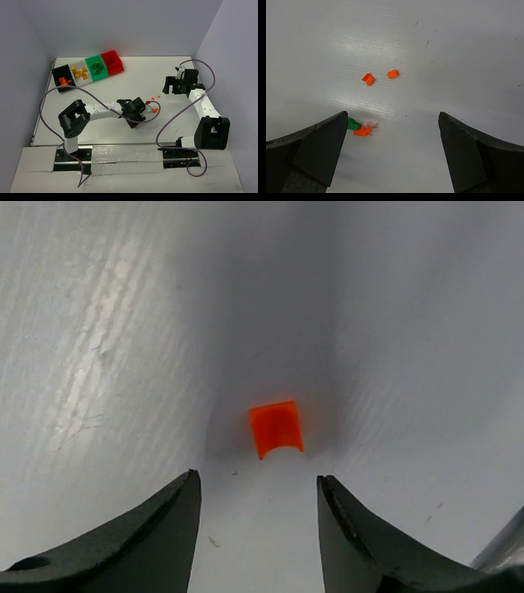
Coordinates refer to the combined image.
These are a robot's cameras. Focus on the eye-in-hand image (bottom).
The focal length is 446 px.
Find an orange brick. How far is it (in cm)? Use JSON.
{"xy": [275, 429], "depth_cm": 15.4}
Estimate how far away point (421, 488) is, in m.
0.174
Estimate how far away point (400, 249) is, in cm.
13.1
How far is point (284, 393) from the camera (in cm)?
15.1
